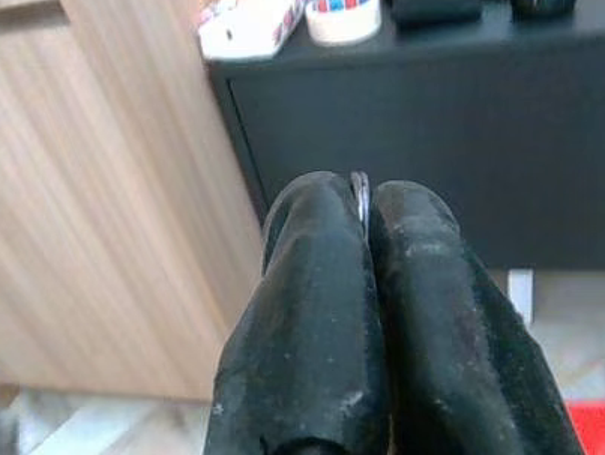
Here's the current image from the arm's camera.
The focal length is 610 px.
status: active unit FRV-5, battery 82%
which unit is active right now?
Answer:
the active unit is FRV-5.
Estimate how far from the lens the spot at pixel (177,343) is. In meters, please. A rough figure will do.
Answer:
0.83 m
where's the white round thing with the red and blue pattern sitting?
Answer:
it's on top of the dark cabinet-like surface, next to a white item with red markings.
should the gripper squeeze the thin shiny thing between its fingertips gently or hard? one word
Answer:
gently
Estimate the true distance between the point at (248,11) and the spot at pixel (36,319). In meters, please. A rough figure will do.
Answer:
0.54 m
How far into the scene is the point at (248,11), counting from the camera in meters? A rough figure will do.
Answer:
0.67 m
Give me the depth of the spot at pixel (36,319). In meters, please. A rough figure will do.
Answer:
0.88 m
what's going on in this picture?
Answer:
two dark gripper fingers with a thin shiny thing between their tips point toward a black piece of furniture with a few items on top, beside a light wood-grain panel.
